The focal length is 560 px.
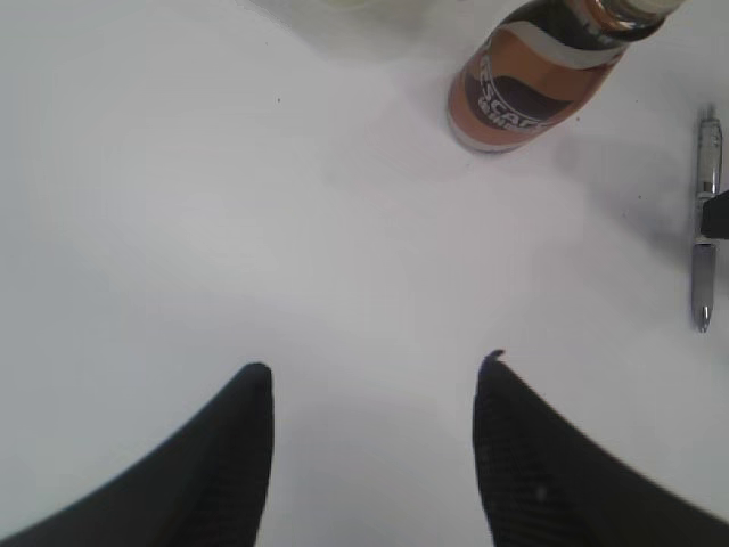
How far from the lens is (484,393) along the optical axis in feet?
0.36

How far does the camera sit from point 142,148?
0.997 feet

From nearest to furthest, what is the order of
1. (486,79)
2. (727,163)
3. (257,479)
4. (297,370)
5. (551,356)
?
(257,479), (486,79), (297,370), (551,356), (727,163)

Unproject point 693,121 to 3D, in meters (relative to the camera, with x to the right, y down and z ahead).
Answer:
(0.211, -0.086, 0.364)

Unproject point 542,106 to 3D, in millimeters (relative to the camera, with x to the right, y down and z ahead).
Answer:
(83, -69, 262)

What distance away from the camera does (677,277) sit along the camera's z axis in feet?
1.16

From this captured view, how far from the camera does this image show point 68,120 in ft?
0.98

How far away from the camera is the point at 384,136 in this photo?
1.077 ft

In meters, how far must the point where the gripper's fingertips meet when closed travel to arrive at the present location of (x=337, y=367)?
0.19

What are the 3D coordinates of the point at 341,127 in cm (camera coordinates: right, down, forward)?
(-1.3, -7.4, 32.4)

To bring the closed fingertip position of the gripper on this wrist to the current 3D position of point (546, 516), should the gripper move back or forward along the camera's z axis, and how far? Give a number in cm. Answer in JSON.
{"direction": "back", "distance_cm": 4.1}

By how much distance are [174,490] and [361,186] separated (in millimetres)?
261

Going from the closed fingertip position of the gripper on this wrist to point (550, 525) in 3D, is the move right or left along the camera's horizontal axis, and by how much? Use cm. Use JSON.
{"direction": "right", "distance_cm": 2.3}

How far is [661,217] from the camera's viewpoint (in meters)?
0.35

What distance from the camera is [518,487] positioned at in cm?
9.2

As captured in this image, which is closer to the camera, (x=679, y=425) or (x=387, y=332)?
(x=387, y=332)

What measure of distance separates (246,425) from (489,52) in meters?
0.23

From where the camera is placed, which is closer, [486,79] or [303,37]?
[486,79]

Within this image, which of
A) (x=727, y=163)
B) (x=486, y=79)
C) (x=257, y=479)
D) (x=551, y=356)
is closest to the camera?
(x=257, y=479)

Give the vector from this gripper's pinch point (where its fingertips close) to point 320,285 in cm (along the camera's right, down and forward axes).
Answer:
(-2.7, -1.5, 19.4)

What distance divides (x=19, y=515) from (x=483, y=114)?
0.31m

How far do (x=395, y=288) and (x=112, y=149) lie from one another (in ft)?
0.56

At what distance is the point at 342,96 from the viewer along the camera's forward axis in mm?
326

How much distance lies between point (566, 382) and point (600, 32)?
20.2 cm

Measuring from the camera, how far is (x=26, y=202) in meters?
0.29

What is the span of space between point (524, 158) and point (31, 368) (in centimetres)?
29.5

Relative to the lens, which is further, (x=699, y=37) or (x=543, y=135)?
(x=699, y=37)
